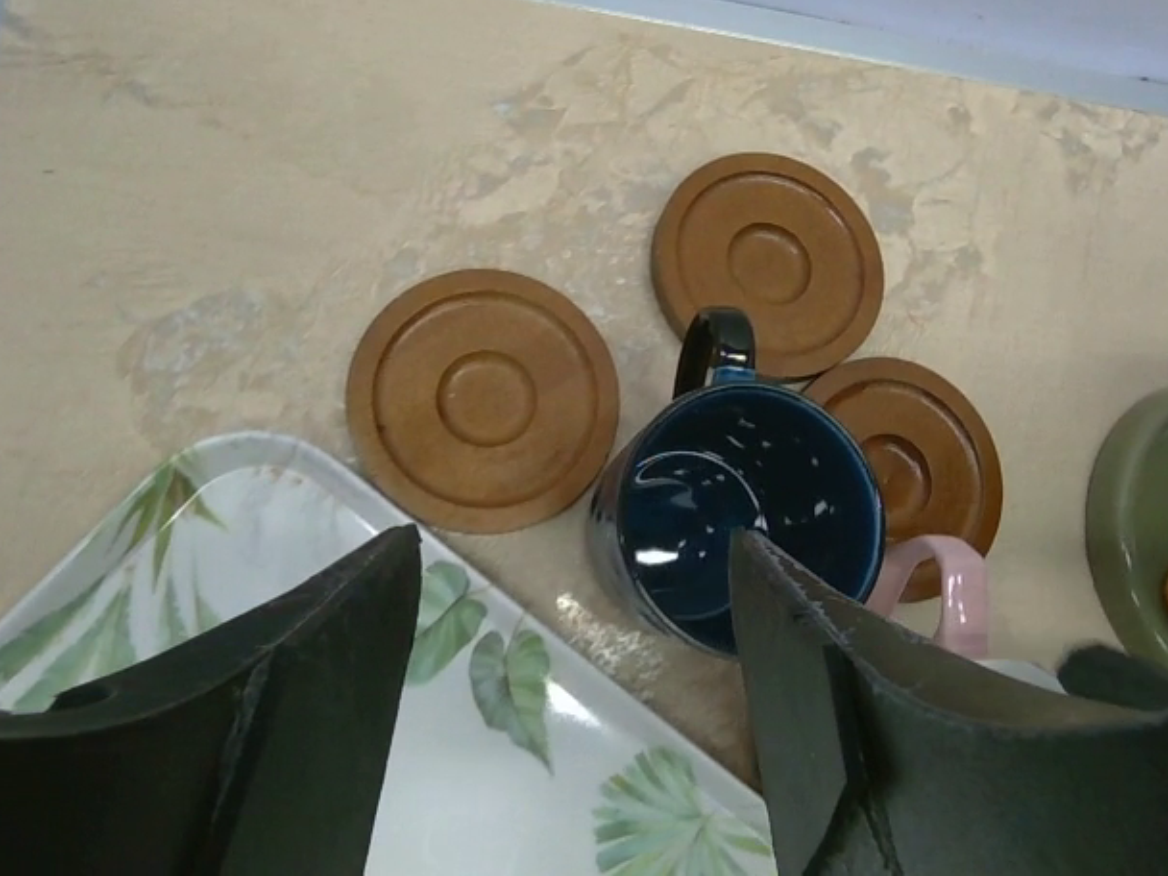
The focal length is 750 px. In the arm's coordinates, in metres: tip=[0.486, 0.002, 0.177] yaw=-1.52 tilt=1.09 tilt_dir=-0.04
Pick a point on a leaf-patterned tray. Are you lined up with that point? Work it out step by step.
Leaf-patterned tray: pixel (527, 769)
Spot straight below the gripper: (520, 575)
Error right in the picture ≈ 0.004 m
Error up in the picture ≈ -0.072 m
Picture right, in the arm's axes = (cos(yaw), sin(yaw)) = (cos(-1.52), sin(-1.52)) = (0.051, -0.999)
Picture up, in the arm's axes = (-sin(yaw), cos(yaw)) = (0.999, 0.051)
Move = error right × picture right + error up × picture up = 0.004 × (0.051, -0.999) + (-0.072) × (0.999, 0.051) = (-0.072, -0.008) m
Goal = tip + move = (0.486, 0.002) + (-0.072, -0.008) = (0.414, -0.006) m
Length of the move = √((-0.072)² + (-0.008)²) = 0.072 m
Lined up (within 0.02 m)? 0.072 ≥ 0.02, so no
